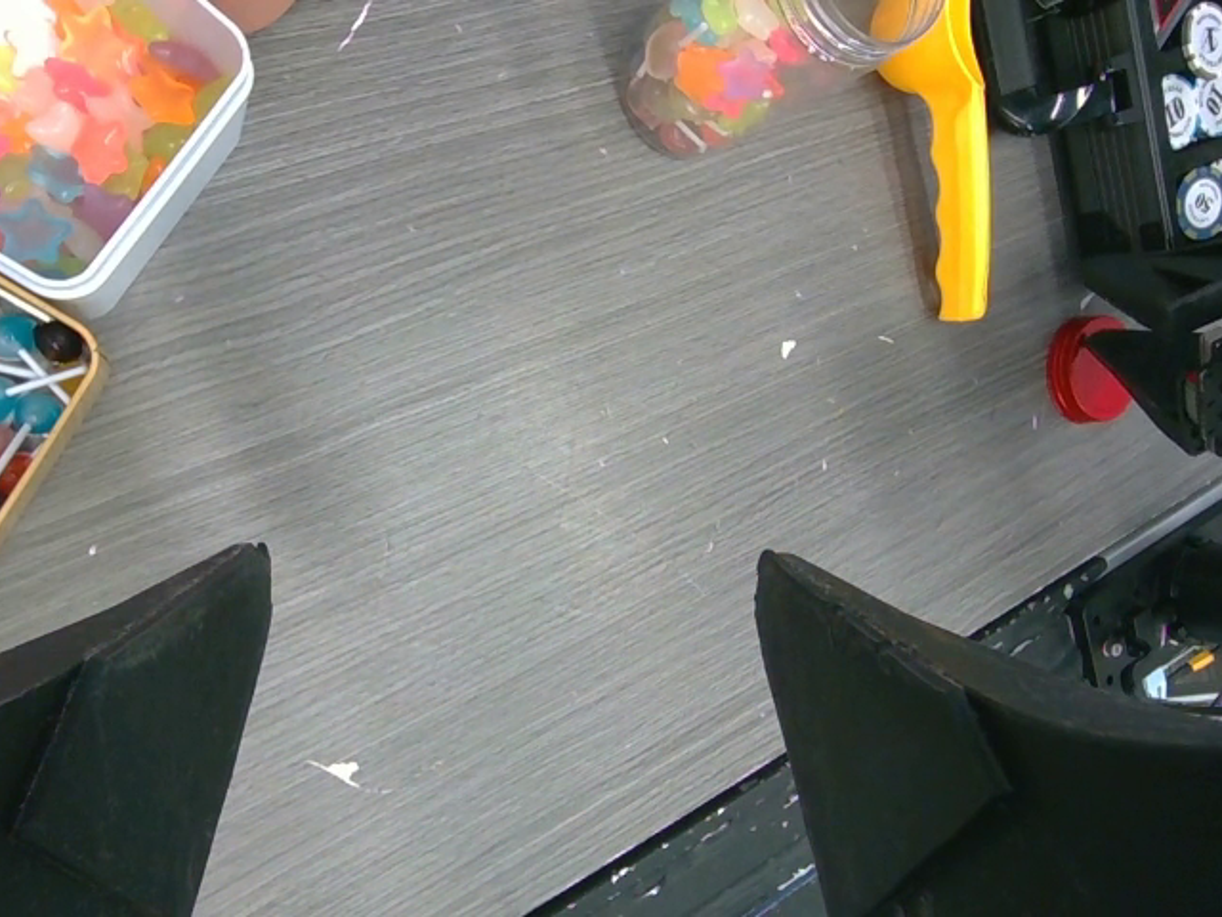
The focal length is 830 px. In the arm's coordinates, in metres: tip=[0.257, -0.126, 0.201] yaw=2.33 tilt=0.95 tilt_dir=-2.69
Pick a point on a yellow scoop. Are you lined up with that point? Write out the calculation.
Yellow scoop: at (932, 71)
Spot straight below the gripper: (331, 514)
Gap right in the picture ≈ 0.271 m
Gap up in the picture ≈ 0.206 m
Picture right, in the arm's axes = (cos(yaw), sin(yaw)) = (cos(2.33), sin(2.33)) = (-0.688, 0.725)
Picture up, in the arm's axes = (-sin(yaw), cos(yaw)) = (-0.725, -0.688)
Move = gap right × picture right + gap up × picture up = 0.271 × (-0.688, 0.725) + 0.206 × (-0.725, -0.688) = (-0.336, 0.055) m
New position = tip + move = (0.257, -0.126) + (-0.336, 0.055) = (-0.079, -0.071) m
Length of the move = √((-0.336)² + 0.055²) = 0.340 m
Lined up (within 0.02 m)? 0.340 ≥ 0.02, so no
